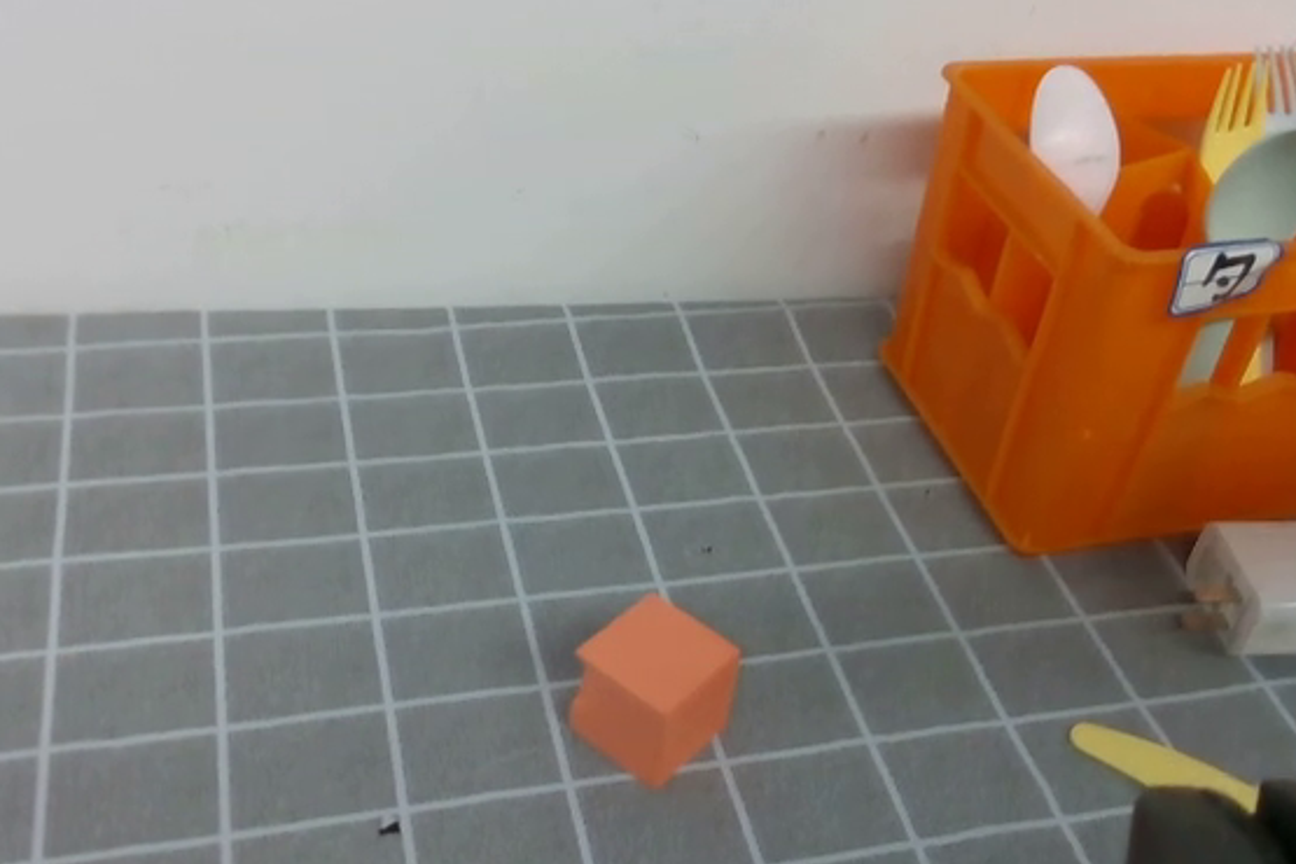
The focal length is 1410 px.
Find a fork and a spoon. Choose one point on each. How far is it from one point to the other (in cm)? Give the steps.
Fork: at (1238, 115), depth ≈ 54.0 cm
Spoon: at (1072, 127), depth ≈ 51.0 cm
Offset in the image plane ≈ 7.2 cm
Depth offset = 54.0 − 51.0 = 3.0 cm
Straight-line distance = √(offset in the image plane² + depth offset²) = √(7.2² + 3.0²) = 7.8 cm
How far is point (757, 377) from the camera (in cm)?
62.9
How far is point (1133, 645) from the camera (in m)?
0.53
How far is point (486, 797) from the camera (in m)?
0.44
